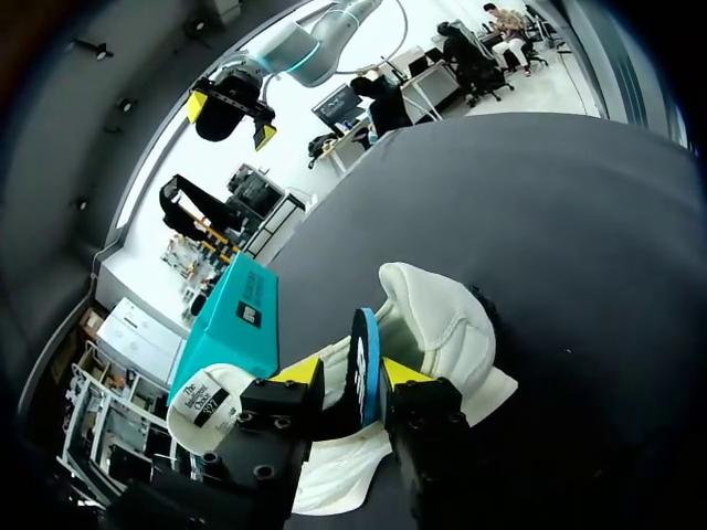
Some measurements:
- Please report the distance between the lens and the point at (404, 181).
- Depth: 0.443 m.
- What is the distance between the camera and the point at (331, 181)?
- Close to 2.940 m.
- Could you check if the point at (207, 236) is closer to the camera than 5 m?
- yep
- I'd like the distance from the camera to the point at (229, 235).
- Roughly 2.246 m from the viewpoint.
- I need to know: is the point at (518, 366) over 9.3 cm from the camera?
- yep
